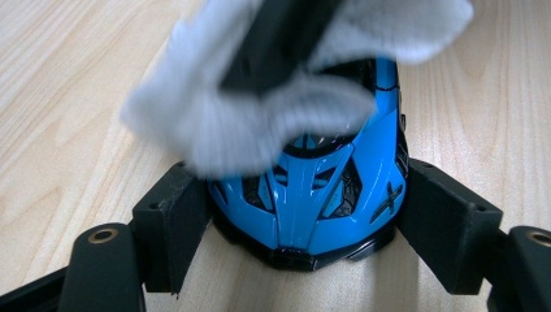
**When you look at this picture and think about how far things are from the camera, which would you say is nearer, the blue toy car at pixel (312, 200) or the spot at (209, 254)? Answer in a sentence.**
The nearer to the camera, of the blue toy car at pixel (312, 200) and the spot at (209, 254), is the blue toy car at pixel (312, 200).

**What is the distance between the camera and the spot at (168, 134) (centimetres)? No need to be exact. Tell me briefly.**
The camera is separated from the spot at (168, 134) by 7cm.

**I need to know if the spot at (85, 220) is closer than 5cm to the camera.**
no

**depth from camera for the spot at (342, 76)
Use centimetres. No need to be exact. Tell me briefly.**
The spot at (342, 76) sits 9cm from the camera.

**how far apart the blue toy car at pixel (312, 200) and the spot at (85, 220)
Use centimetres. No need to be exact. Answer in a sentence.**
The straight-line distance between the blue toy car at pixel (312, 200) and the spot at (85, 220) is 9cm.

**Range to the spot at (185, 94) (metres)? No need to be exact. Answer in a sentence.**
Looking through the camera, the spot at (185, 94) is about 0.07m away.

